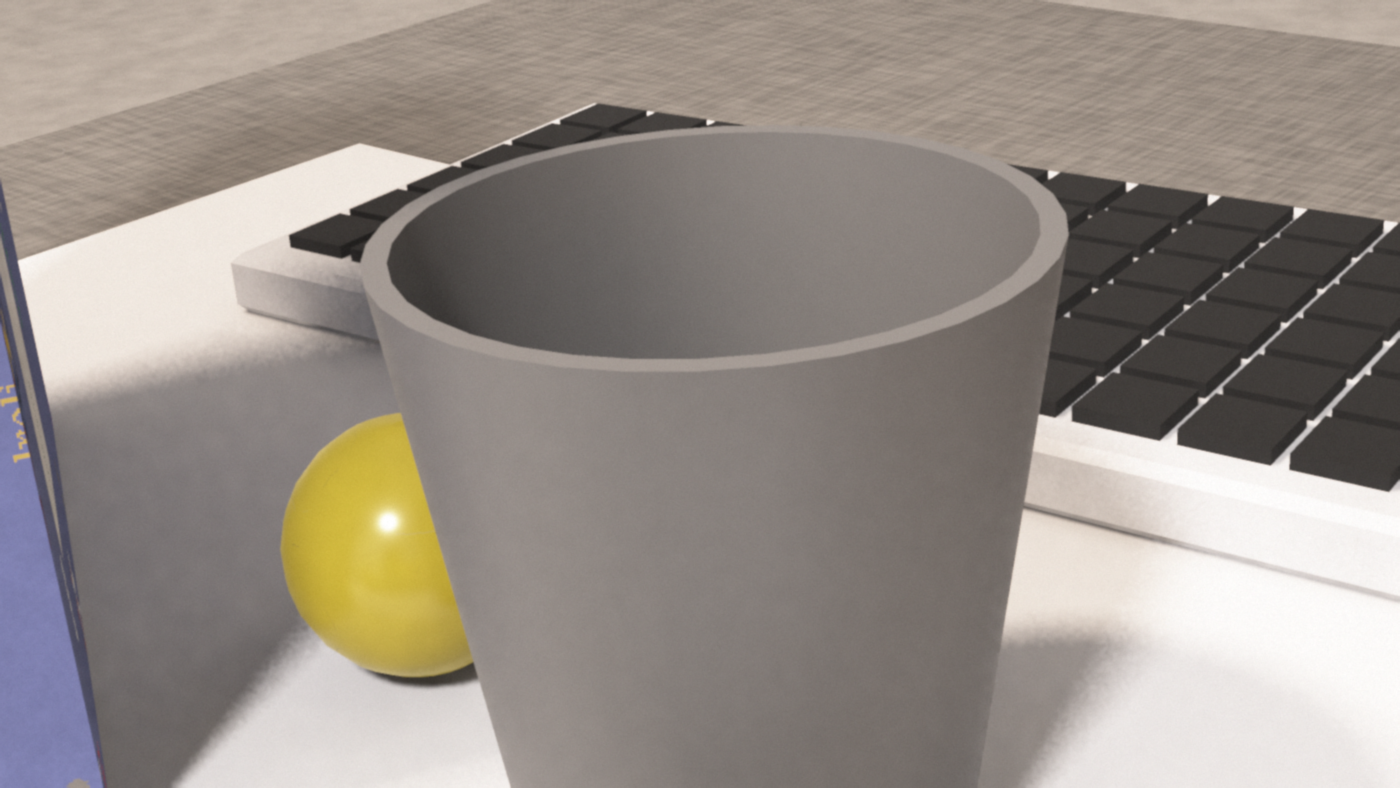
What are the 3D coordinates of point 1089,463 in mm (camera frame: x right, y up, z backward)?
(64, -11, -331)

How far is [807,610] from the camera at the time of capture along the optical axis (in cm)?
20.7

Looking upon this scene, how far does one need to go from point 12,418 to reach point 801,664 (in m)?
0.103

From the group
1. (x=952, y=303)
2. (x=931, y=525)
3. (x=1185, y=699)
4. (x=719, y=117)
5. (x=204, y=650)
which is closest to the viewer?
(x=931, y=525)

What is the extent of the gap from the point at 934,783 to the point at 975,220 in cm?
6.7

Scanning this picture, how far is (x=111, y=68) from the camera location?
3423 mm

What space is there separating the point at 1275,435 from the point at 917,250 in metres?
0.101

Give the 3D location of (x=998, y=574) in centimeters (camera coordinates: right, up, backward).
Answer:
(3.4, -2.0, -22.5)

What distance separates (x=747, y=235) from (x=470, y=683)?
87 mm

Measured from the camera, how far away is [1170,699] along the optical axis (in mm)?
288

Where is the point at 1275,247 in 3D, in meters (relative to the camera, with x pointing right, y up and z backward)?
(0.115, 0.029, -0.401)

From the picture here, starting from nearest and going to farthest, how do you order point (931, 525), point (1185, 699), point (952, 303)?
point (931, 525)
point (952, 303)
point (1185, 699)

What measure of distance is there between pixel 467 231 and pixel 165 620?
114 millimetres

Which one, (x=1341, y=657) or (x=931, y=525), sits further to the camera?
(x=1341, y=657)

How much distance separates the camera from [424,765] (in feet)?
0.934

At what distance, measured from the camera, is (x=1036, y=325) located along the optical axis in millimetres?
211

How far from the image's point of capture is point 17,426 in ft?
0.799

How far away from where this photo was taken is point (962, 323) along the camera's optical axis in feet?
0.648

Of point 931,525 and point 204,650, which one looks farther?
point 204,650

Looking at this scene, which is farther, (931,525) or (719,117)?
(719,117)

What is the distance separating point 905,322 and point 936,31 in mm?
401

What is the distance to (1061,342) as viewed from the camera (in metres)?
0.365

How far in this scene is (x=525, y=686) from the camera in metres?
0.223
